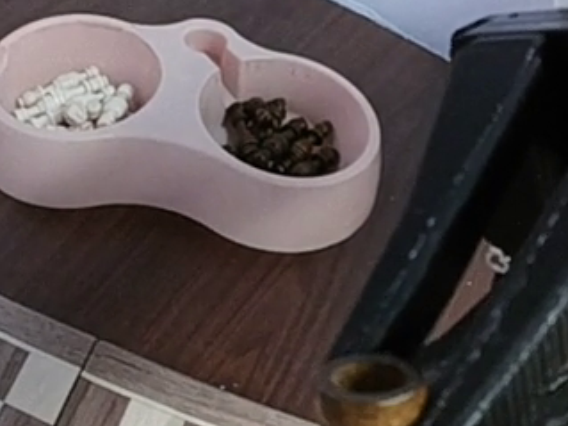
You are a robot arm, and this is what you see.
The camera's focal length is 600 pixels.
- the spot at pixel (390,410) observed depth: 6.5 cm
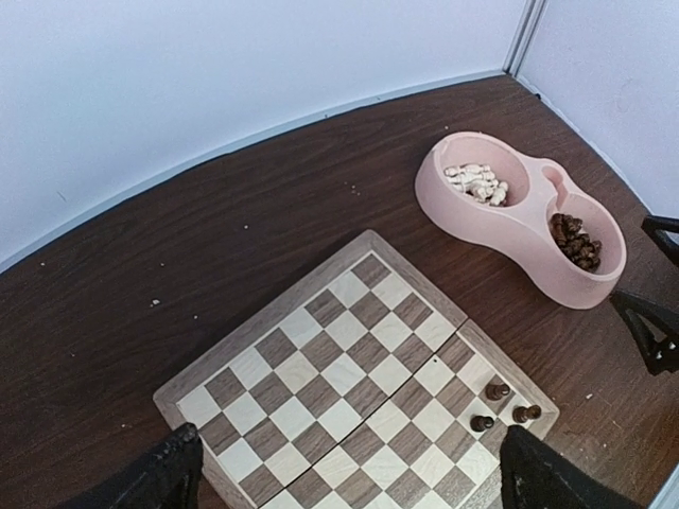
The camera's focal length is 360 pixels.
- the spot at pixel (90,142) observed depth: 36.1 cm
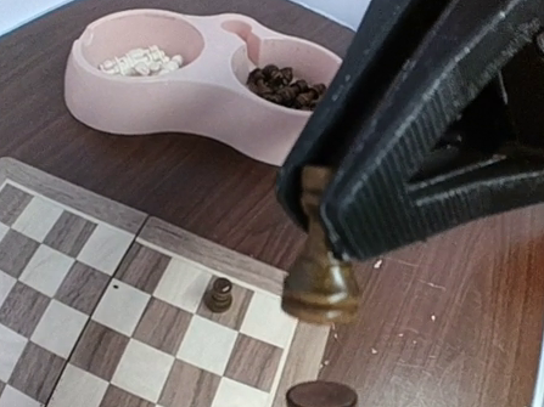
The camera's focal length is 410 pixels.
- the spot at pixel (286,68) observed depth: 42.8 cm
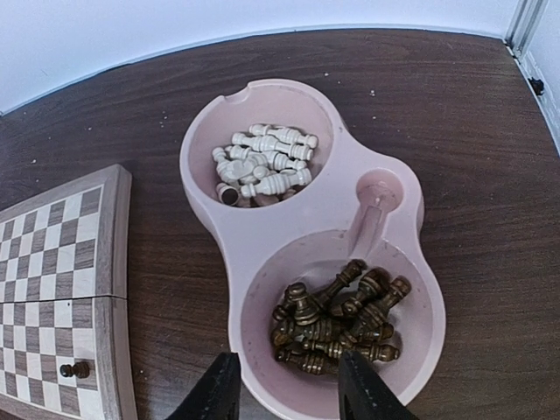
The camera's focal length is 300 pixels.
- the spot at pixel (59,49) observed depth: 39.1 cm
